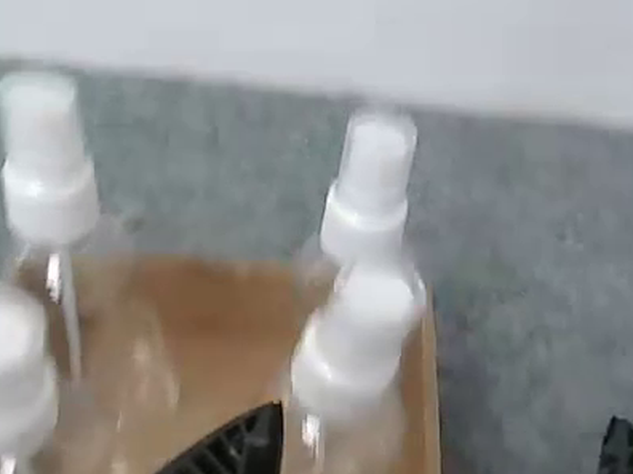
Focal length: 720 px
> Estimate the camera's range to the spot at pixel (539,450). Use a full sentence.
The z-distance from the camera to the spot at pixel (539,450) is 34.4 cm.
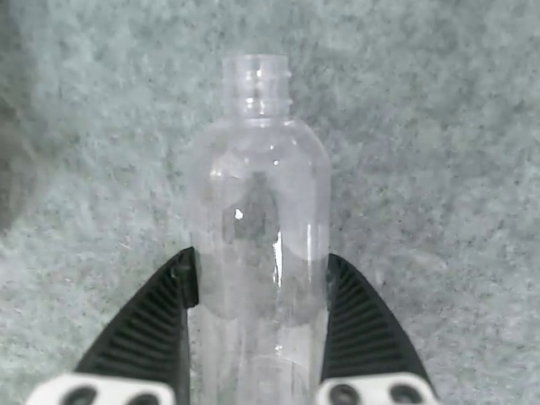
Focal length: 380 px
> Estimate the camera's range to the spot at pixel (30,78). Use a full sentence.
The z-distance from the camera to the spot at pixel (30,78) is 11.6 cm.
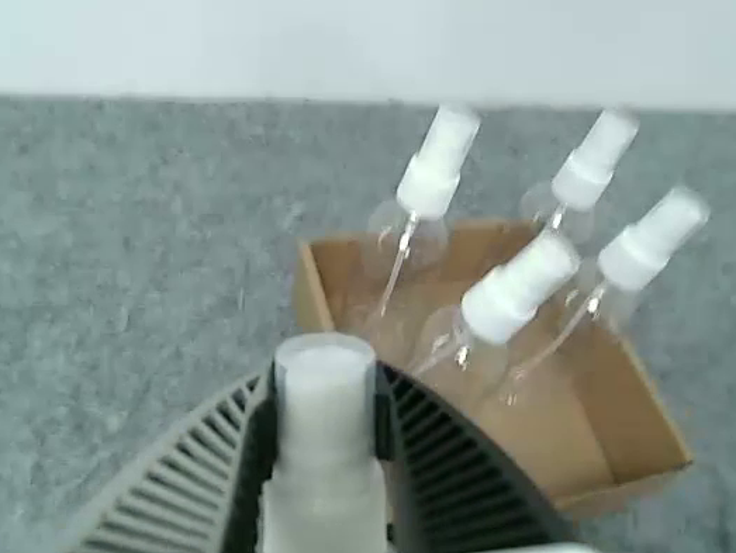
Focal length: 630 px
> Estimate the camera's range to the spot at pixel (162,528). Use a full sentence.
The z-distance from the camera to the spot at pixel (162,528) is 8.3 cm.
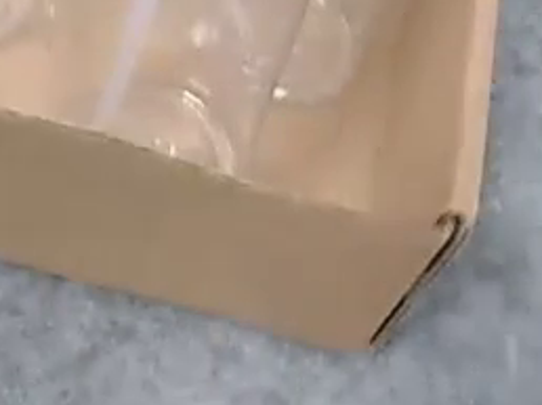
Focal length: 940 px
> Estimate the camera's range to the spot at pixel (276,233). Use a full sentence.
The z-distance from the camera to the spot at pixel (276,233) is 17.0 cm.
